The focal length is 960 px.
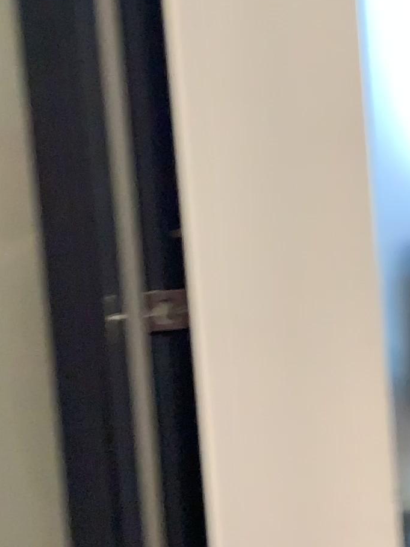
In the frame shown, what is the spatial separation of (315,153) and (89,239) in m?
0.30

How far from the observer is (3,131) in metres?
1.23

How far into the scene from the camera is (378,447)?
1.27 metres

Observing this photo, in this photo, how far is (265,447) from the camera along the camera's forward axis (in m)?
1.28

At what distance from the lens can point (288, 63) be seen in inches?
47.3

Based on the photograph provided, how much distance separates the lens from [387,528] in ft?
4.24

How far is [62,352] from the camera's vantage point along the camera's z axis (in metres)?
1.17

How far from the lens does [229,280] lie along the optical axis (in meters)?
1.25

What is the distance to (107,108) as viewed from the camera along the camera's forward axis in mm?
1221

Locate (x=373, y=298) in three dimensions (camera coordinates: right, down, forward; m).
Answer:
(0.22, 0.03, 1.25)

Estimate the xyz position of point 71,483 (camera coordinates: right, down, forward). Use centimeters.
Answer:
(-16, 25, 118)

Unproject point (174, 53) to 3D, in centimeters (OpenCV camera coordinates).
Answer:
(-4, -28, 120)

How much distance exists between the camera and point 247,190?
123 cm
